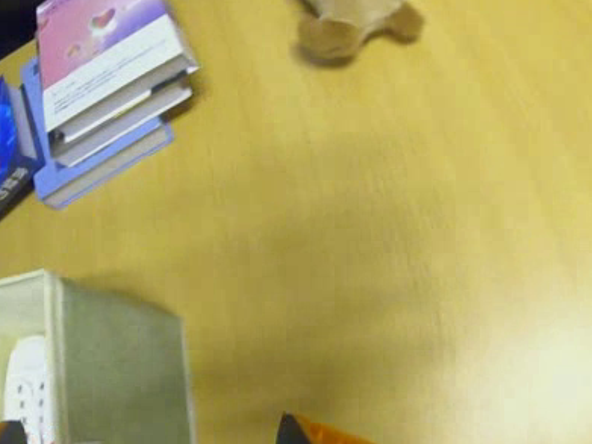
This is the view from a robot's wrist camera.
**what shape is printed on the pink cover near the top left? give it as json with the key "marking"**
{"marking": "heart"}

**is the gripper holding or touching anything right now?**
nothing that can be seen

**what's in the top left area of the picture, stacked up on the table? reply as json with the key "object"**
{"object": "stack of books"}

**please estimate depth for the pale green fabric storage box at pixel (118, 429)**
approx. 28.0 cm

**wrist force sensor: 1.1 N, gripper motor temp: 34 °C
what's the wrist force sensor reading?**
the wrist force sensor reads 1.1 N.

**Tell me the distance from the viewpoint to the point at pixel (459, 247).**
approx. 36.6 cm

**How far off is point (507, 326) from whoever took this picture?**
approx. 33.4 cm

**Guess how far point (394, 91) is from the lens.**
approx. 42.9 cm

